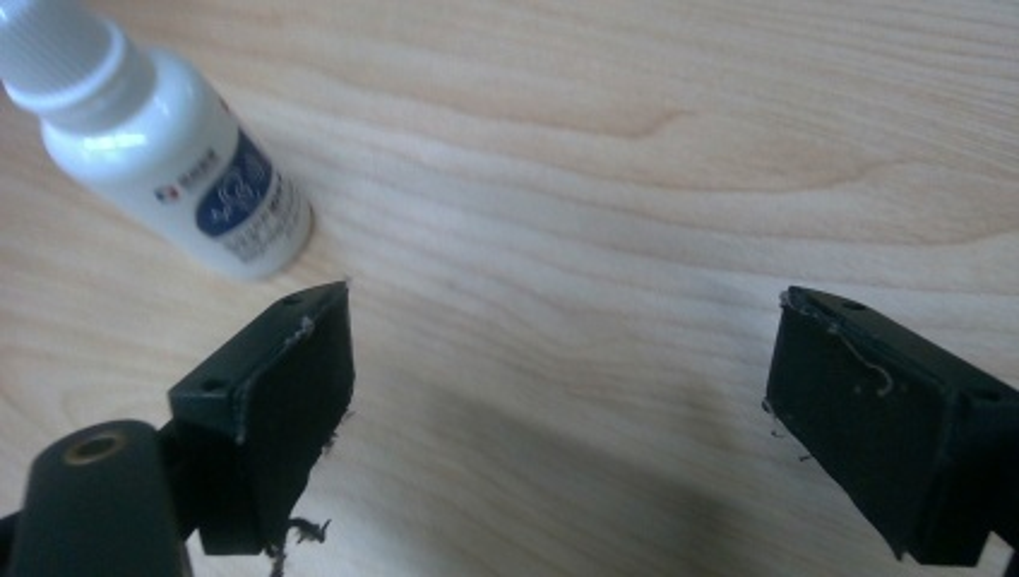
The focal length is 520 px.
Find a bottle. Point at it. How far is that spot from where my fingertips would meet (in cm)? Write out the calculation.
Where the fingertips would meet: pixel (549, 328), depth ≈ 11.2 cm
Bottle: pixel (176, 150), depth ≈ 9.6 cm
Forward = object depth - fingertip depth = 9.6 - 11.2 = -1.6 cm
Right of the fingertips ≈ -7.0 cm
Down from the fingertips ≈ -3.4 cm
Straight-line distance = √(forward² + right² + down²) = √((-1.6)² + (-7.0)² + (-3.4)²) = 7.9 cm
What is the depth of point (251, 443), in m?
0.065
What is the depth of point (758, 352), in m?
0.118
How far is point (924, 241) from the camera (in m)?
0.125
